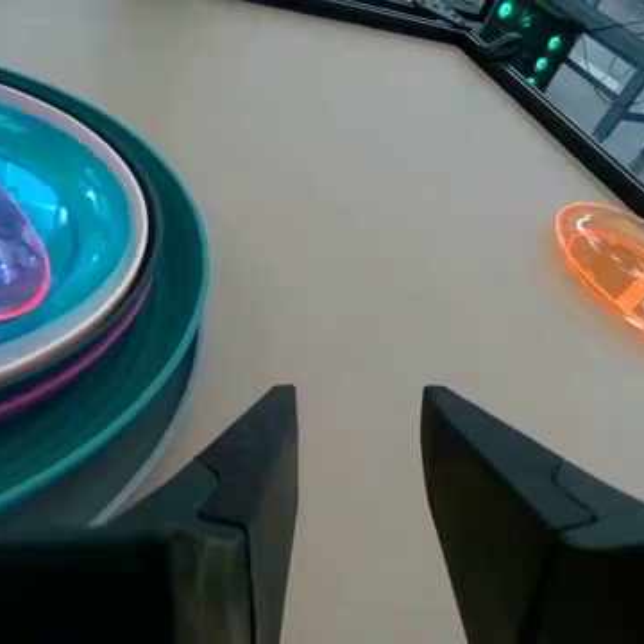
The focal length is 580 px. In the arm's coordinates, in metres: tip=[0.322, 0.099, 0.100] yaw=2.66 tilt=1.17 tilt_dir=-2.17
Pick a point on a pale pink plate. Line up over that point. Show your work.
Pale pink plate: pixel (138, 220)
Where the gripper would land: (253, 626)
Error right in the picture: about -0.065 m
Error up in the picture: about 0.130 m
Picture right, in the arm's axes = (cos(yaw), sin(yaw)) = (cos(2.66), sin(2.66)) = (-0.886, 0.463)
Picture up, in the arm's axes = (-sin(yaw), cos(yaw)) = (-0.463, -0.886)
Move = error right * picture right + error up * picture up = -0.065 * (-0.886, 0.463) + 0.130 * (-0.463, -0.886) = (-0.003, -0.145) m
Goal = tip + move = (0.322, 0.099) + (-0.003, -0.145) = (0.319, -0.046) m
Distance to move = sqrt((-0.003)^2 + (-0.145)^2) = 0.145 m
Lined up to begin with (within 0.02 m)? 0.145 >= 0.02, so no
